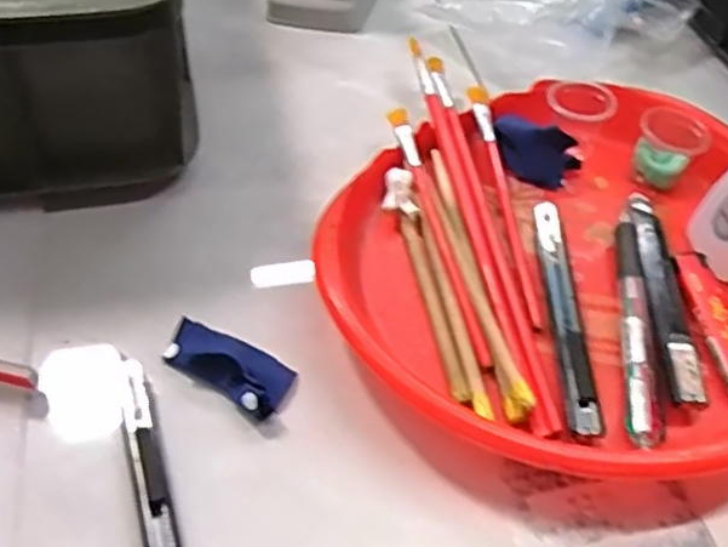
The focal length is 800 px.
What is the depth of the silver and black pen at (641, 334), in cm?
38.4
